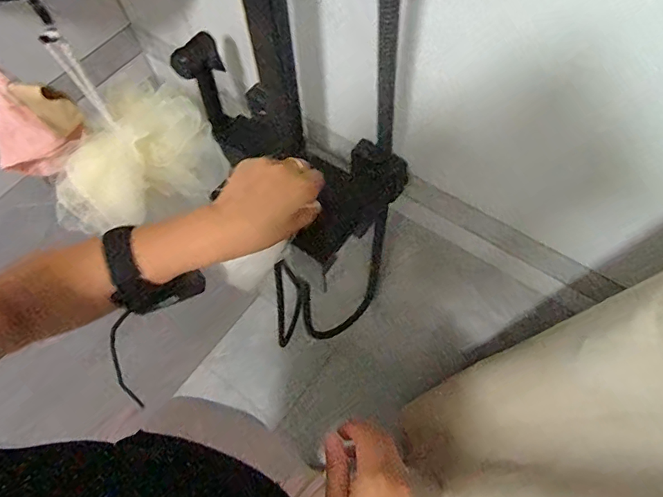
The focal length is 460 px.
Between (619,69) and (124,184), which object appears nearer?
(619,69)

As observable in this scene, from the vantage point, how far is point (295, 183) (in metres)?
0.389

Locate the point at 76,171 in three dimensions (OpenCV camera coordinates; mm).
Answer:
(-257, -78, 464)

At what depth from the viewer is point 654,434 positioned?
0.352 metres

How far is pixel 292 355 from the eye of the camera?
1.322 metres

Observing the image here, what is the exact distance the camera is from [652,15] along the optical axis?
0.836 ft

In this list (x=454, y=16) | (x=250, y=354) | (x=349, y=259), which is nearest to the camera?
(x=454, y=16)

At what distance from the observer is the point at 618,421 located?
394 mm

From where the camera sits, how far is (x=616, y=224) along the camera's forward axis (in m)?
0.368

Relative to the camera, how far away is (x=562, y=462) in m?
0.488

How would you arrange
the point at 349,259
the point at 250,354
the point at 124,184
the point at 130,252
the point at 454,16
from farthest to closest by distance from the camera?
1. the point at 250,354
2. the point at 349,259
3. the point at 124,184
4. the point at 130,252
5. the point at 454,16

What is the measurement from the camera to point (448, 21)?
1.069 feet

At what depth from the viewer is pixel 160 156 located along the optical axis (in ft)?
1.535

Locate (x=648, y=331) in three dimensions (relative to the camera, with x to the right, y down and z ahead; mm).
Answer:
(195, 51, 283)

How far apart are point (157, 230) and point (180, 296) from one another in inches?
3.34

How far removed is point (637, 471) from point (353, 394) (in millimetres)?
648

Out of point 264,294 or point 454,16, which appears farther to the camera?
point 264,294

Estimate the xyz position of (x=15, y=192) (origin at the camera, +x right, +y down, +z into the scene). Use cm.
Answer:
(-41.6, -7.4, 60.6)

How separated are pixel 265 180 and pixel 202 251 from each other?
0.079 metres

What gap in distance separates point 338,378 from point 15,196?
27.45 inches

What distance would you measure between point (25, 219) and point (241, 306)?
2.572ft

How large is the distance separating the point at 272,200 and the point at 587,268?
291 millimetres

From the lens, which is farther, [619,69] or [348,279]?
[348,279]
